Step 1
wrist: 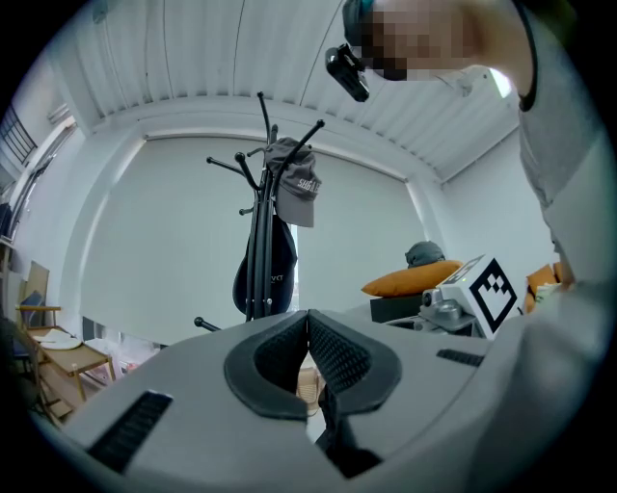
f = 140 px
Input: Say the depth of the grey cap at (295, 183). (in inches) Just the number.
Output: 14
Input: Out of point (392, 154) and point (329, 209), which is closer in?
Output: point (329, 209)
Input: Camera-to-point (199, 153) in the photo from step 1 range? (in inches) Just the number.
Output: 41
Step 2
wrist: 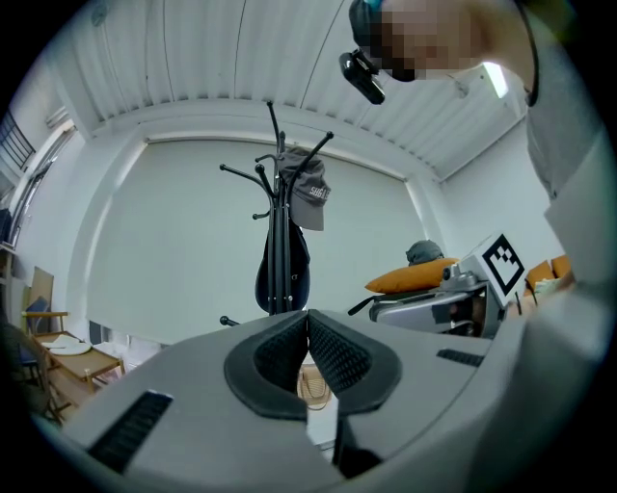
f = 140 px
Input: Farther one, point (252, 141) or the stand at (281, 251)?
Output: point (252, 141)
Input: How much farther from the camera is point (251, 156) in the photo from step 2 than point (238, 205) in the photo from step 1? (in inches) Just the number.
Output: 9
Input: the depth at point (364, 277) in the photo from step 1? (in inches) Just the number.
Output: 44
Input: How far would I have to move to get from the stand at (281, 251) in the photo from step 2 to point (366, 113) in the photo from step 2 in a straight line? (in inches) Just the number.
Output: 79
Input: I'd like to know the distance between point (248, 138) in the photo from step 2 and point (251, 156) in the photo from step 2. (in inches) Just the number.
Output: 10
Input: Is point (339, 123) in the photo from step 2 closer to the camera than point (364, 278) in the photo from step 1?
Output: No.
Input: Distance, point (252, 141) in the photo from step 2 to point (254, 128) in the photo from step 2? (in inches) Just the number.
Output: 6
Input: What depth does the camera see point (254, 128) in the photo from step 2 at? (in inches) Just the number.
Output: 48
